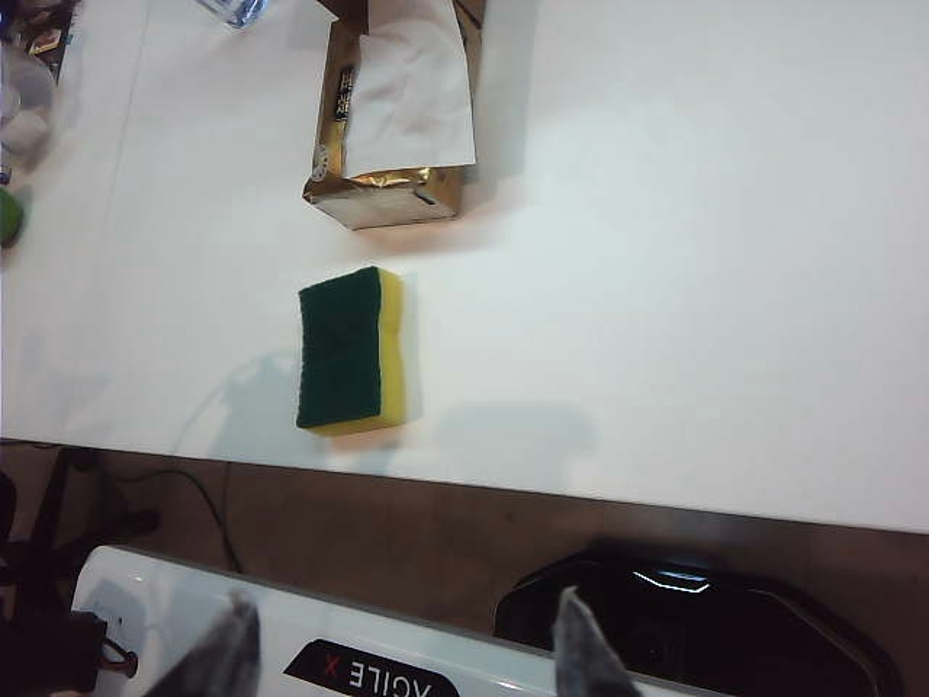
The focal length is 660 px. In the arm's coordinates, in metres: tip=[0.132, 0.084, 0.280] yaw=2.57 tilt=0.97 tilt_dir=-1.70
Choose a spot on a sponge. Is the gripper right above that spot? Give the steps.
Sponge: pixel (353, 366)
Spot straight below the gripper: (861, 558)
Offset right in the picture: about -0.229 m
Offset up in the picture: about 0.116 m
Picture right, in the arm's axes = (cos(yaw), sin(yaw)) = (cos(2.57), sin(2.57)) = (-0.841, 0.541)
Picture up, in the arm's axes = (-sin(yaw), cos(yaw)) = (-0.541, -0.841)
Move = offset right * picture right + offset up * picture up = -0.229 * (-0.841, 0.541) + 0.116 * (-0.541, -0.841) = (0.130, -0.221) m
New position = tip + move = (0.132, 0.084) + (0.130, -0.221) = (0.262, -0.137) m
Distance to move = sqrt(0.130^2 + (-0.221)^2) = 0.256 m
Lined up (within 0.02 m)? 0.256 >= 0.02, so no
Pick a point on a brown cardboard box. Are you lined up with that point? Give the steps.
Brown cardboard box: pixel (395, 196)
Spot straight below the gripper: (861, 558)
Offset right in the picture: about -0.189 m
Offset up in the picture: about 0.221 m
Picture right, in the arm's axes = (cos(yaw), sin(yaw)) = (cos(2.57), sin(2.57)) = (-0.841, 0.541)
Picture up, in the arm's axes = (-sin(yaw), cos(yaw)) = (-0.541, -0.841)
Move = offset right * picture right + offset up * picture up = -0.189 * (-0.841, 0.541) + 0.221 * (-0.541, -0.841) = (0.039, -0.288) m
New position = tip + move = (0.132, 0.084) + (0.039, -0.288) = (0.171, -0.204) m
Distance to move = sqrt(0.039^2 + (-0.288)^2) = 0.291 m
Lined up (within 0.02 m)? 0.291 >= 0.02, so no
